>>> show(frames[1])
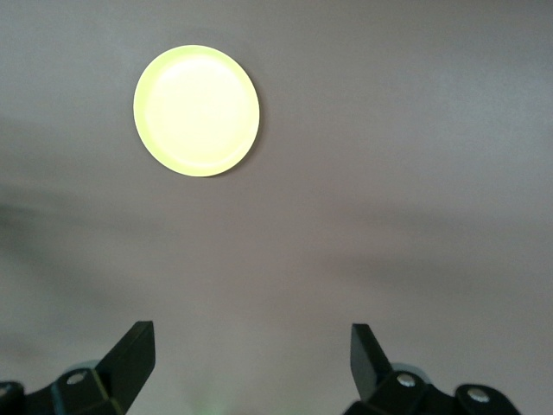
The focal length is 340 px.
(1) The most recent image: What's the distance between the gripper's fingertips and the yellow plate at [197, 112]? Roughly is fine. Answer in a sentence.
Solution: I'd put it at 410 millimeters.
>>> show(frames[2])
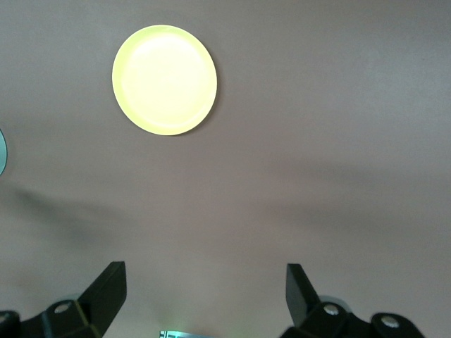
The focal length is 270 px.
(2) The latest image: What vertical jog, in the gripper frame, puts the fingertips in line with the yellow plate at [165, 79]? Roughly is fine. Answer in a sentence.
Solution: The yellow plate at [165, 79] is 183 millimeters up.
